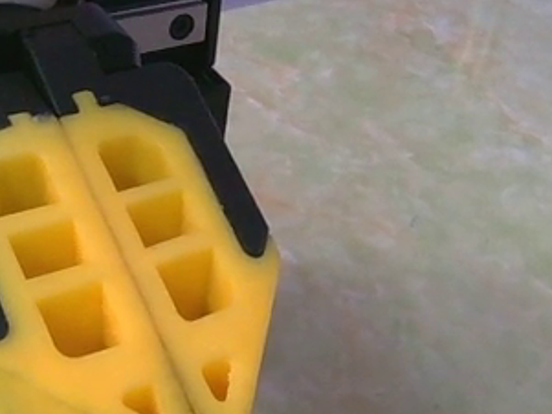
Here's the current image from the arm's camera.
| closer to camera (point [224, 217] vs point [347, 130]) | point [224, 217] |
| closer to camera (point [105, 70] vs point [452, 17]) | point [105, 70] |
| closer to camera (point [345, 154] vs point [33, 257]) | point [33, 257] |
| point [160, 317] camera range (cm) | 10.2 |
